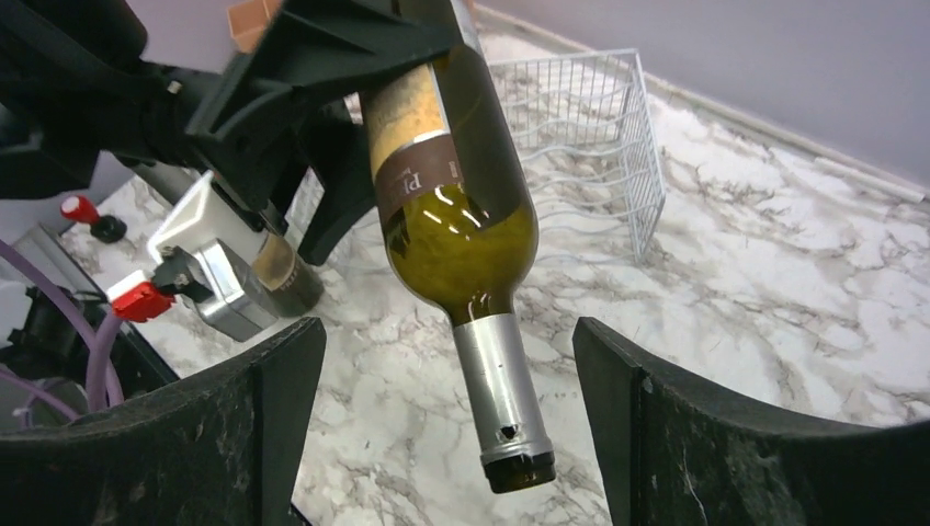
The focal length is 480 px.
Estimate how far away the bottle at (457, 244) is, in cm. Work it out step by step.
True span ≈ 6.8 cm
Edge pixels: (389, 260), (537, 227)
Span in pixels = √((537 − 389)² + (260 − 227)²) = 152 px
Depth = focal length × true span / span in pixels = 480 × 6.8 / 152 = 21.5 cm
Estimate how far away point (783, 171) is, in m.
0.606
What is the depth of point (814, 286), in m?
0.533
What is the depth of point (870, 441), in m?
0.044
